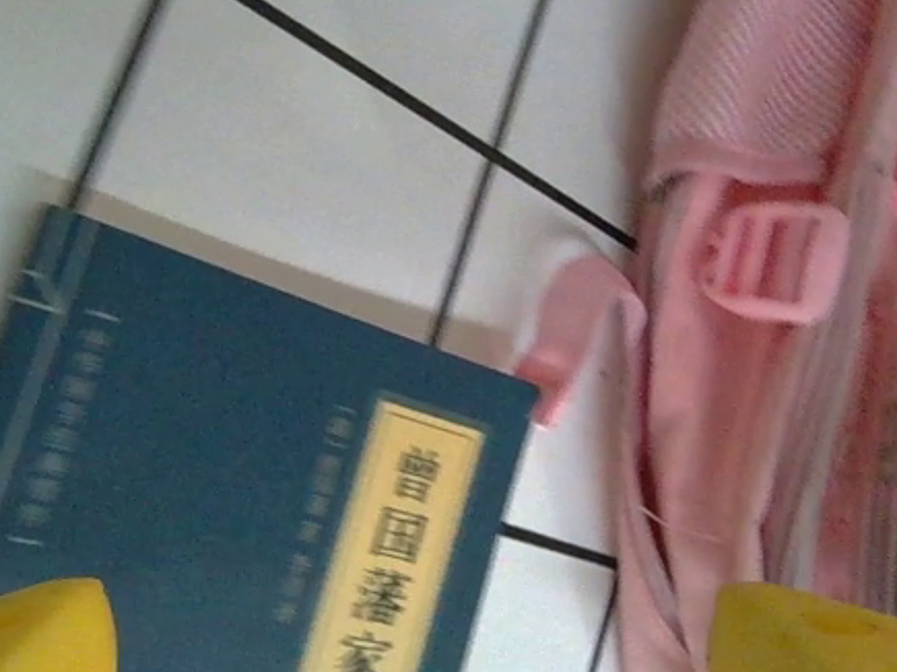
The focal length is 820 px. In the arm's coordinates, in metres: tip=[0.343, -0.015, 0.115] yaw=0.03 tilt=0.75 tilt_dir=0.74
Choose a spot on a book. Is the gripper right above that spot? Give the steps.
Book: pixel (215, 526)
Going straight down, the gripper lands at: (145, 484)
Error right in the picture ~ 0.015 m
Error up in the picture ~ -0.010 m
Picture right, in the arm's axes = (cos(yaw), sin(yaw)) = (cos(0.03), sin(0.03)) = (1.000, 0.030)
Picture up, in the arm's axes = (-sin(yaw), cos(yaw)) = (-0.030, 1.000)
Move = error right * picture right + error up * picture up = 0.015 * (1.000, 0.030) + (-0.010) * (-0.030, 1.000) = (0.015, -0.010) m
New position = tip + move = (0.343, -0.015) + (0.015, -0.010) = (0.358, -0.025) m
Length of the move = sqrt(0.015**2 + (-0.010)**2) = 0.018 m
Lined up (within 0.02 m)? 0.018 < 0.02, so yes
